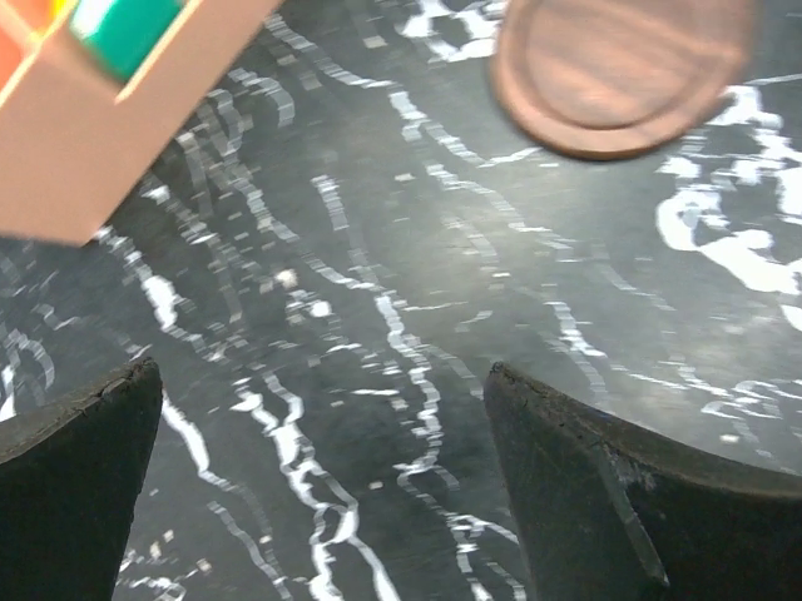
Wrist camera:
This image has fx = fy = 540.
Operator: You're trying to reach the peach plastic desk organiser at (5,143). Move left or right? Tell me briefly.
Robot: The peach plastic desk organiser? left.
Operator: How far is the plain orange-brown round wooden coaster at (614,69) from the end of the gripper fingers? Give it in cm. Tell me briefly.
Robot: The gap is 16.5 centimeters.
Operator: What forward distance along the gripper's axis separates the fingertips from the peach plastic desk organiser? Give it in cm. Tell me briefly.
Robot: 9.8 centimeters along the approach axis.
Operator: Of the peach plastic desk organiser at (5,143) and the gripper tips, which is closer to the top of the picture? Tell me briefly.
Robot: The peach plastic desk organiser at (5,143) is nearer the top of the picture than the gripper tips.
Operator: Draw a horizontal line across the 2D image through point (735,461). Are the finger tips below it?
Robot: No.
